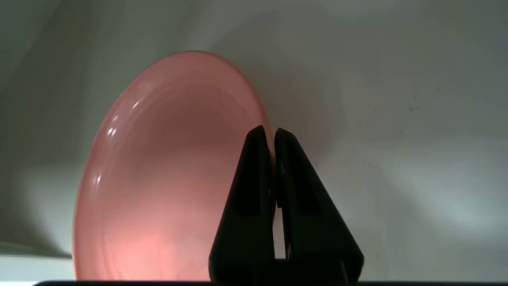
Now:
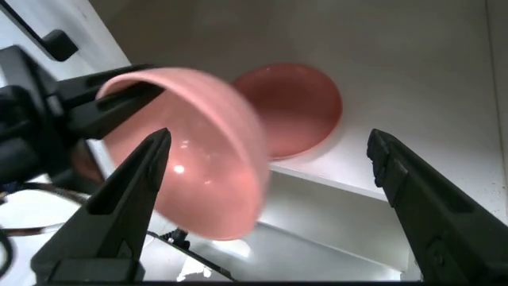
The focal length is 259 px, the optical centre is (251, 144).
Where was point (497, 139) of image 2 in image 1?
out of view
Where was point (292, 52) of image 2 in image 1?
[195, 46]
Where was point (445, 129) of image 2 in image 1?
out of view
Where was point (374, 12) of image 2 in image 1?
out of view
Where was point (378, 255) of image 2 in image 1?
out of view
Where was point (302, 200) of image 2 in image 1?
hidden
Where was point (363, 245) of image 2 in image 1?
out of view
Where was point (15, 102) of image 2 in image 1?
moved
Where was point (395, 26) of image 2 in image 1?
out of view
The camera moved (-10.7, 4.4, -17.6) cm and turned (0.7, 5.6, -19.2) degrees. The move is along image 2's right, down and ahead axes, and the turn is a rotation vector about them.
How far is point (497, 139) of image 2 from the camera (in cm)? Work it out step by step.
Match in image 1: out of view, so can't triangulate
Depth by eye ≈ 27.2 cm
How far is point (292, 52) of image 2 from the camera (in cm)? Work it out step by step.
Match in image 1: (195, 46)
Lens distortion: small
With the camera's turn undone = (195, 46) rotated by (-0.7, -5.6, 19.2) degrees = (204, 30)
Parallax in x = 204 - 292 = -88 px
Pixels from centre = 204 - 251 = -47 px
Depth = (focal length · move right - pixels from centre · move ahead) / parallax = (259 · (-10.7) - (-47) · (-17.6)) / (-88) = (-2771.3 - 827.2) / (-88) = -3598.5 / (-88) = 40.9 cm
